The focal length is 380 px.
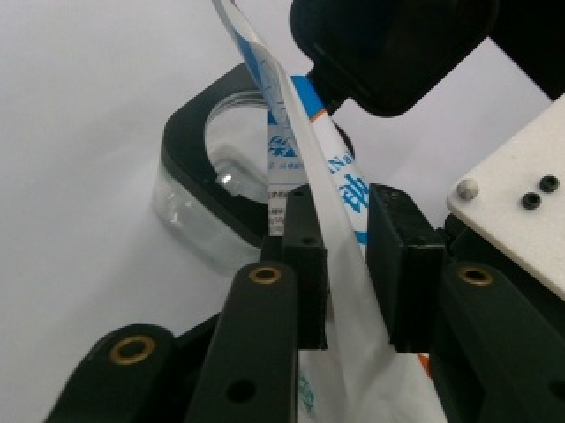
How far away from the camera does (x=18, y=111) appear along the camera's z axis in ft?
0.72

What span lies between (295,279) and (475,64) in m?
0.42

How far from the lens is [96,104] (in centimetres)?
23.5

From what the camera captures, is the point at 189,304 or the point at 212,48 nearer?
the point at 189,304

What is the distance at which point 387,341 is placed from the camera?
0.08 m

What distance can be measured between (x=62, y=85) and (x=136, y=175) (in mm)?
69

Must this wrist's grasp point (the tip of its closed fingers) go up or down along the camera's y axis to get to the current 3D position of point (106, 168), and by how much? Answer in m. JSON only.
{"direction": "up", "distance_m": 0.027}

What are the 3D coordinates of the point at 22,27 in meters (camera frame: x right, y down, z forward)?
(-0.154, -0.109, 0.236)

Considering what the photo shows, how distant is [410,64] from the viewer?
16.4 cm

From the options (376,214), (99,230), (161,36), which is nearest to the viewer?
(376,214)

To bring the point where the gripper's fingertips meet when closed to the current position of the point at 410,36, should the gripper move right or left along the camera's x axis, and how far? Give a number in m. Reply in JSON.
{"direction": "right", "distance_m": 0.037}

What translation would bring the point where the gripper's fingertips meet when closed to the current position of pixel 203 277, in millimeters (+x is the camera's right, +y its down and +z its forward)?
(-62, 36, 111)

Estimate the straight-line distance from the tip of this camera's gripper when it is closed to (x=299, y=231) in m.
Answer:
0.03

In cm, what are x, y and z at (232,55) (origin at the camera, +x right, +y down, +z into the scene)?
(-3.7, -11.5, 28.4)

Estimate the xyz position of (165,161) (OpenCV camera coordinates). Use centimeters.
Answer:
(-4.8, -2.1, 16.0)

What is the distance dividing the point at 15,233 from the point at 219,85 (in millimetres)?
127

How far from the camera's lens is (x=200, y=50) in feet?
0.91

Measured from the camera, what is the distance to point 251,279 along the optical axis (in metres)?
0.07

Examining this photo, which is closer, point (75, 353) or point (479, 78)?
point (75, 353)

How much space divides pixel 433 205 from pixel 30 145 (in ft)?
0.91

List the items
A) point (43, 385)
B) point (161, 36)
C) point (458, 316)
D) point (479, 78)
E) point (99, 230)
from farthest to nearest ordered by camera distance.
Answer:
point (479, 78)
point (161, 36)
point (99, 230)
point (43, 385)
point (458, 316)

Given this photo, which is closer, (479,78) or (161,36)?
(161,36)

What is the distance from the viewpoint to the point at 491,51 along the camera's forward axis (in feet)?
1.37

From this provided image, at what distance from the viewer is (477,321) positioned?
0.06m

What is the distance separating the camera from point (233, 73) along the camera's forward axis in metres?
0.18

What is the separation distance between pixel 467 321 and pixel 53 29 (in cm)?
28.1

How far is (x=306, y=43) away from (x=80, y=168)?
0.14m
